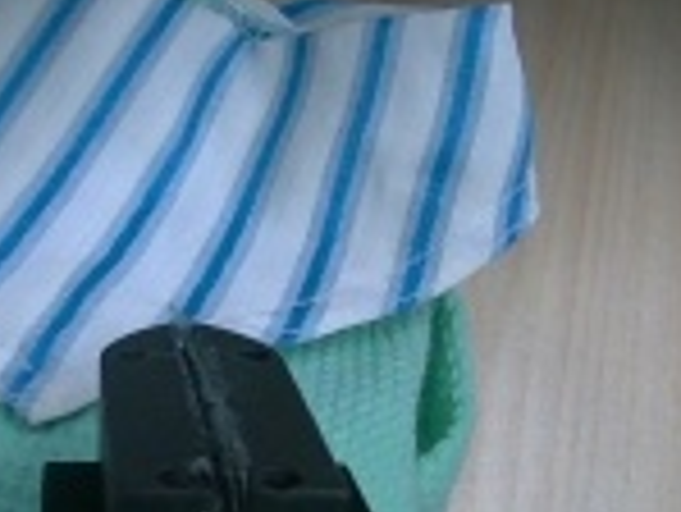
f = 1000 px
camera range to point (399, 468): 14.8cm
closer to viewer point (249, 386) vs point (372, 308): Point (249, 386)
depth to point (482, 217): 16.3cm
